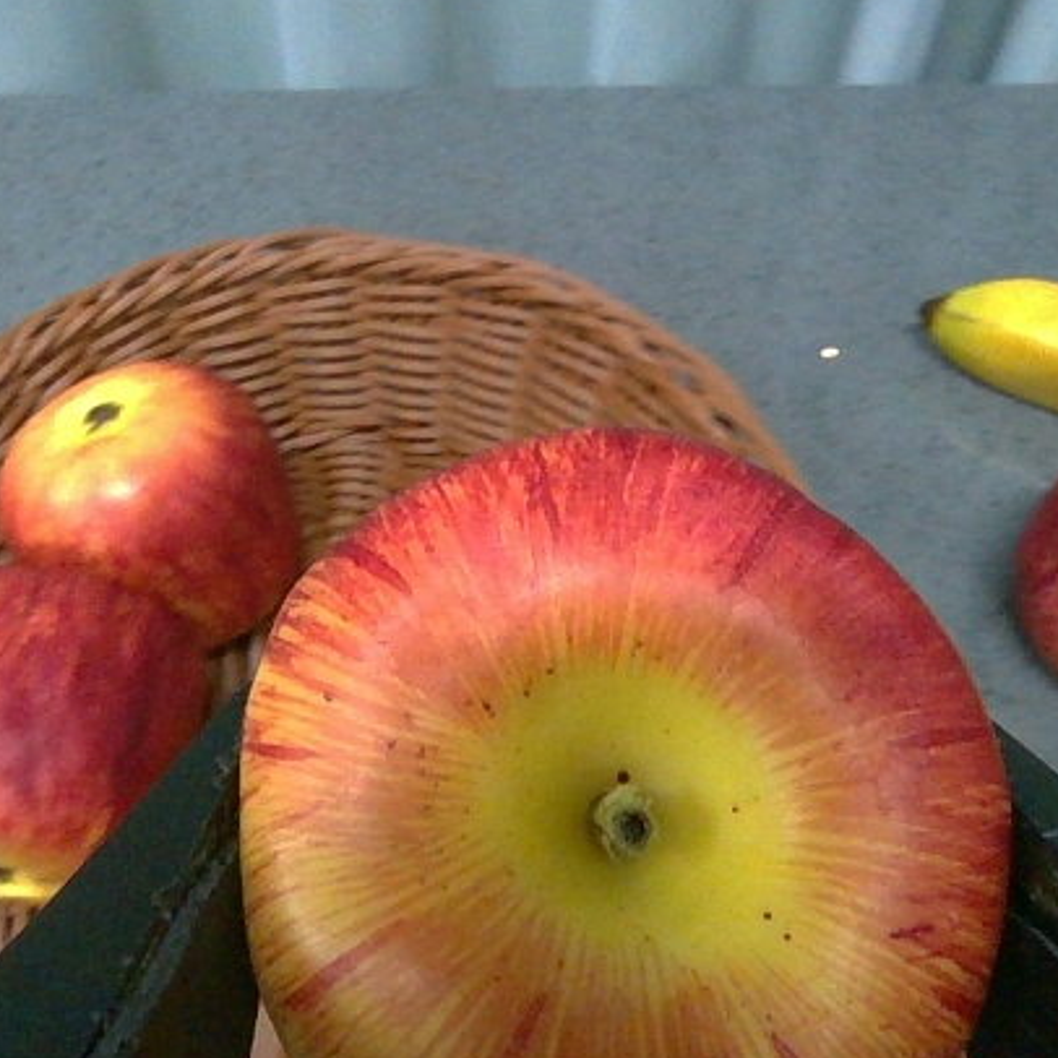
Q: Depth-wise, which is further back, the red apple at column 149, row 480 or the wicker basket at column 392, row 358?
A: The wicker basket
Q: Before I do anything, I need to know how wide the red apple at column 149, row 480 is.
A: About 2.8 in
